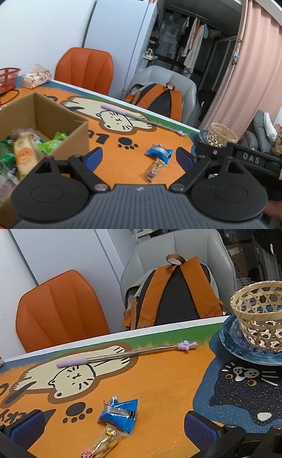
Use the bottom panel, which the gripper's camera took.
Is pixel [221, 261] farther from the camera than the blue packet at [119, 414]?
Yep.

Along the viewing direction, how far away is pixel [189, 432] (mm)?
116 mm.

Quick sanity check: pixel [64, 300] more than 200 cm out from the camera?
Nope.

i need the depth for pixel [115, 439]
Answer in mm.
249 mm.

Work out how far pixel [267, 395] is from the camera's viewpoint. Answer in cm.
23.3 cm.

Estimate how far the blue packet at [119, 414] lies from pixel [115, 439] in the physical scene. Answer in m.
0.032 m.

